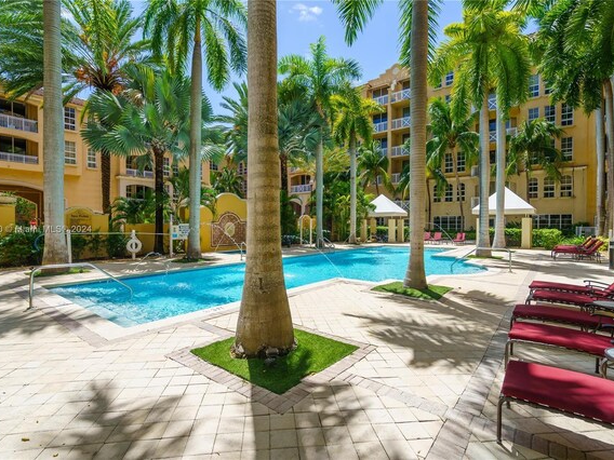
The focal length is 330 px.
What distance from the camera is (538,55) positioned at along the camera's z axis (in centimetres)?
1615

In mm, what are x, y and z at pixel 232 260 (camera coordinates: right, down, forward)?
(-3384, 1402, 15112)

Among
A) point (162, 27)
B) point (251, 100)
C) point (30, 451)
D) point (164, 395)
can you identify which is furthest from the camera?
point (162, 27)

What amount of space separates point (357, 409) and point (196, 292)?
7.93 metres

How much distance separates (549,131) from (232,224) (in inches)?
1046

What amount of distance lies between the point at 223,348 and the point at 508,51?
16.2 m

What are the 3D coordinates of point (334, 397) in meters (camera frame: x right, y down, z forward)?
(0.28, 1.73, 3.43)

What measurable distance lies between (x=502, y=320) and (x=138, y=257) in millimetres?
15443

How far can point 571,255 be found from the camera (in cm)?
1777

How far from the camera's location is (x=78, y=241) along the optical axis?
13.8 metres

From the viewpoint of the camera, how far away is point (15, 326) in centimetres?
568

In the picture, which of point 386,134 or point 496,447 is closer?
point 496,447

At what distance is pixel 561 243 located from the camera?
833 inches

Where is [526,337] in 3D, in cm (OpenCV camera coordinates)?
(253, 124, 391)

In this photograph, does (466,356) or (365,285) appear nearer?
(466,356)

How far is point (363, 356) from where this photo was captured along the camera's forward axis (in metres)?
4.48

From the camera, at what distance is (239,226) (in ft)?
69.2

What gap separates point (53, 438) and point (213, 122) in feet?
79.1

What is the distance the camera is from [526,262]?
1474 centimetres

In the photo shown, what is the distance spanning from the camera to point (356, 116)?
22677mm

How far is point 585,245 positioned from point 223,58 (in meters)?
19.4

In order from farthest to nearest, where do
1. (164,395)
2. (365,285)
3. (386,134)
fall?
1. (386,134)
2. (365,285)
3. (164,395)

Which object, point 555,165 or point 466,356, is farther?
point 555,165
